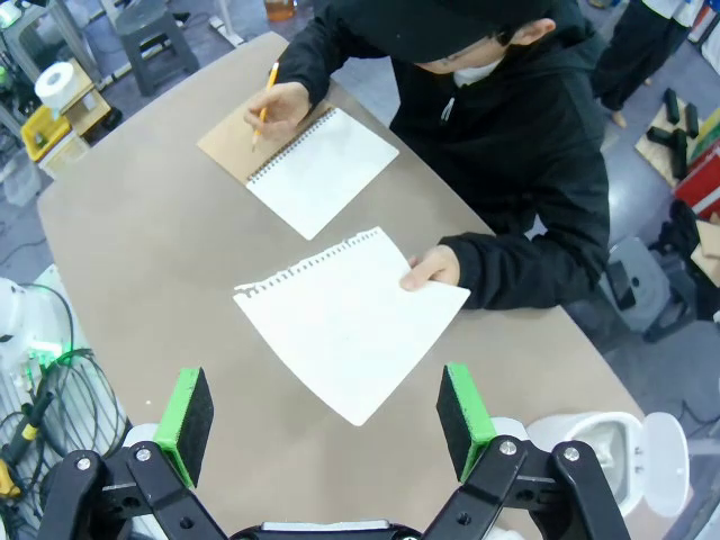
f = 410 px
What is the distance between the camera and the spot at pixel (137, 92)? Round it.
Answer:
71 inches
For my depth test, please say which of the spot at pixel (375, 108) and the spot at pixel (36, 374) is the farther object.
Answer:
the spot at pixel (375, 108)
What's the spatial distance between the spot at pixel (622, 34) and the spot at pixel (217, 107)? Round it.
Answer:
62 inches
In this photo, does the spot at pixel (622, 34) lie less than 98 inches from the point the shot was taken from?
Answer:
yep
How far does the spot at pixel (137, 92) sit from the spot at pixel (348, 81)? Round it.
Answer:
45 inches
How far into the scene is the spot at pixel (217, 107), counting from the camera? Round it.
Answer:
26 inches
